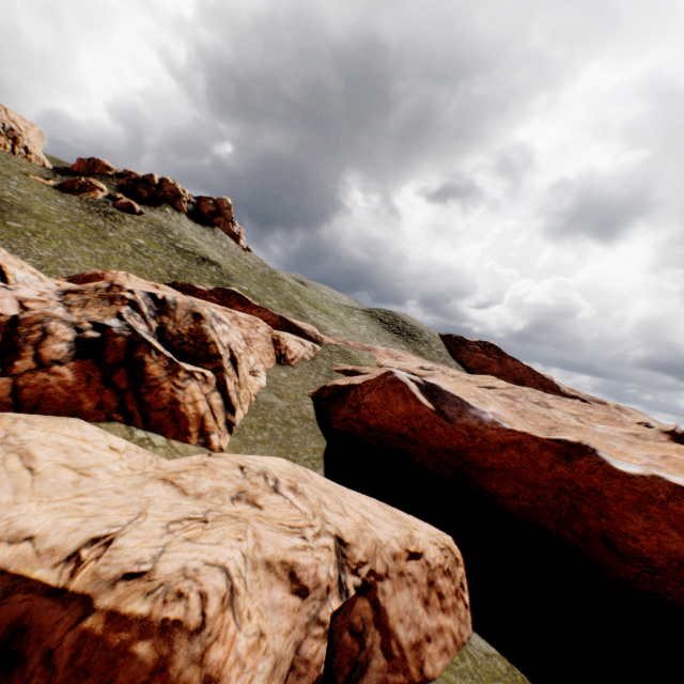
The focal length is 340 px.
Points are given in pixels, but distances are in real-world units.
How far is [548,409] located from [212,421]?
2644cm

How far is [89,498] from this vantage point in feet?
30.8

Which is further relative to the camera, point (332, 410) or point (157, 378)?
point (332, 410)

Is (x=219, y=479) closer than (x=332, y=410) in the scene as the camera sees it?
Yes

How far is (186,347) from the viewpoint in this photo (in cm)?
1838

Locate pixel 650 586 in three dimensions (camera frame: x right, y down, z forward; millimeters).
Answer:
(16468, 13043, 18266)

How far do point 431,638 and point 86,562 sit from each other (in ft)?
36.5

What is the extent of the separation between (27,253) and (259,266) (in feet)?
129

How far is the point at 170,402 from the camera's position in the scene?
51.9ft

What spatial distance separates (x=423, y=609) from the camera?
479 inches

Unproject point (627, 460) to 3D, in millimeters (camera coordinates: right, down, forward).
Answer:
(15896, 6566, 19016)

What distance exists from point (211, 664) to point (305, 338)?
32476 millimetres

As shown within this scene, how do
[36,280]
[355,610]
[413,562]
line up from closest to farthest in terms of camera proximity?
1. [355,610]
2. [413,562]
3. [36,280]

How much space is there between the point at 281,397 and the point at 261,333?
746 cm

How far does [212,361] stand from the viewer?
18.8 m

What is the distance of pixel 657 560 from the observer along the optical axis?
17.4m

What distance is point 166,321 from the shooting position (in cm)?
1817

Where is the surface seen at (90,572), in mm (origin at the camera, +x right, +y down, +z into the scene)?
(-5370, 4914, 7297)

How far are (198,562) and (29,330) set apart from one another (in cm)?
1179

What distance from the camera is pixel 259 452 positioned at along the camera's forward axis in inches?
729

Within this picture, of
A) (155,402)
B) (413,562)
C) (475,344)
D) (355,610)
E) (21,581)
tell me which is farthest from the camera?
(475,344)

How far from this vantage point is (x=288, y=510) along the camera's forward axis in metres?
11.5

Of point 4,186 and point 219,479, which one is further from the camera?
point 4,186
